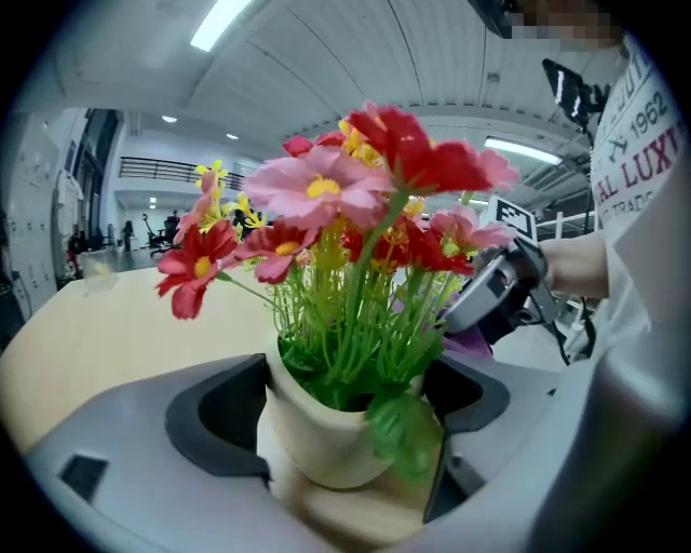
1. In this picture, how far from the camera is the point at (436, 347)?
9.3 centimetres
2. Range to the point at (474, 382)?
6.2 centimetres
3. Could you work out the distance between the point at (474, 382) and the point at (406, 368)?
4.0 centimetres
